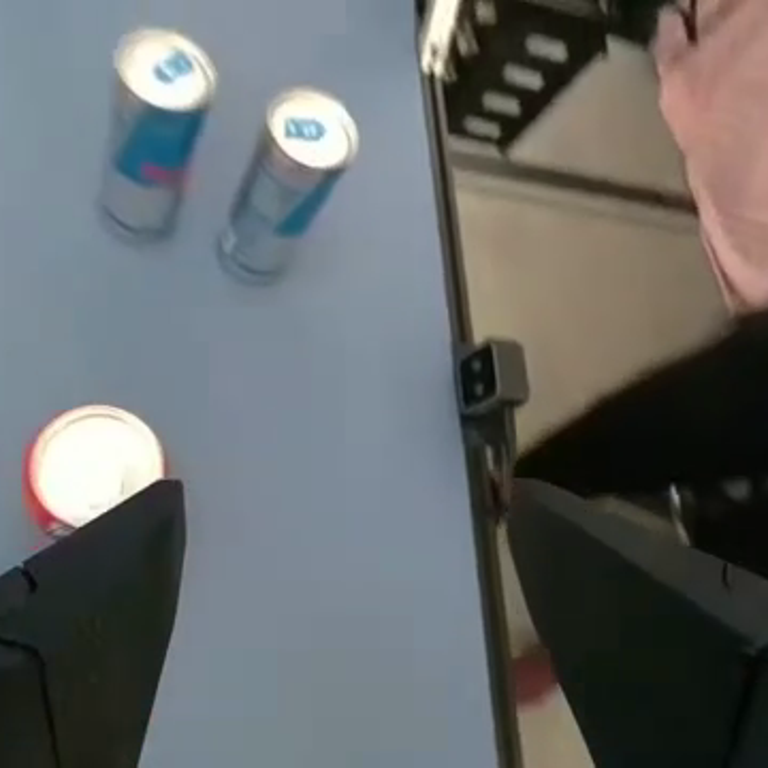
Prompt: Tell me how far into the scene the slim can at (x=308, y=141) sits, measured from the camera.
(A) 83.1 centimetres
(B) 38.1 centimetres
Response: (B) 38.1 centimetres

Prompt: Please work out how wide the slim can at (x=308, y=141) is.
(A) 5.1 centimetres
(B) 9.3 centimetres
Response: (A) 5.1 centimetres

